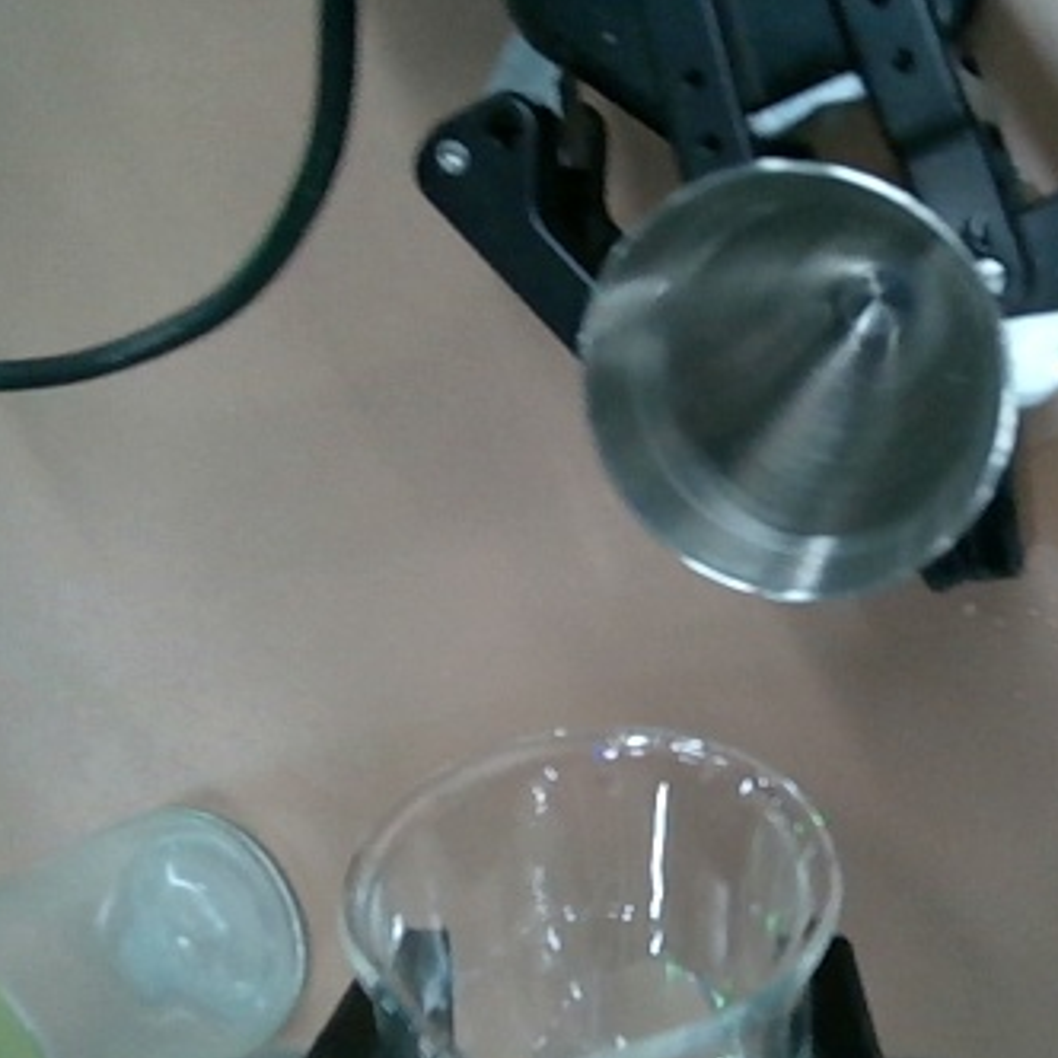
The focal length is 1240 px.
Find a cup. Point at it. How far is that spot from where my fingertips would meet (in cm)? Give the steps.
Where the fingertips would meet: pixel (621, 1002), depth ~ 16.4 cm
Cup: pixel (798, 377), depth ~ 16.6 cm
Ahead = object depth - fingertip depth = 16.6 - 16.4 = 0.2 cm
Right of the fingertips ~ 2.4 cm
Down from the fingertips ~ -8.3 cm
Total distance = sqrt(ahead**2 + right**2 + down**2) = sqrt(0.2**2 + 2.4**2 + (-8.3)**2) = 8.6 cm
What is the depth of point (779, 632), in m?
0.275
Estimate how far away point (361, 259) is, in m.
0.296
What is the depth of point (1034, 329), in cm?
16.1
